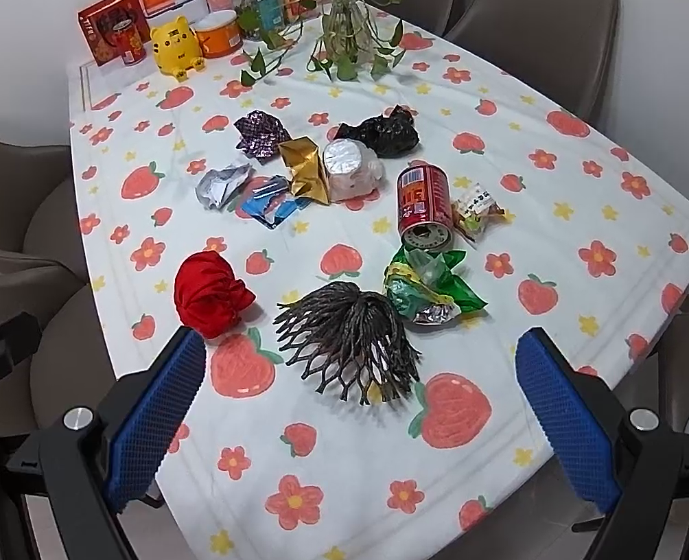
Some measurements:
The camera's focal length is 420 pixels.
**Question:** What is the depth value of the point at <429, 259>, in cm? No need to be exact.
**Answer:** 42 centimeters.

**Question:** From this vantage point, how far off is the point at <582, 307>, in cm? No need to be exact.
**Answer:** 44 centimeters.

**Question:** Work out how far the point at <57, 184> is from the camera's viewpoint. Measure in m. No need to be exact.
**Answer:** 1.11 meters.

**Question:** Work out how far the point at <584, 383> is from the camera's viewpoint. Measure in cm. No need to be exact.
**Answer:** 9 centimeters.

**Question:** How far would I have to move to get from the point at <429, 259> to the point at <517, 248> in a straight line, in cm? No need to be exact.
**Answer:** 15 centimeters.

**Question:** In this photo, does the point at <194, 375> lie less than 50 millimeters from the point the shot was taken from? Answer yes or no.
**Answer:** No.

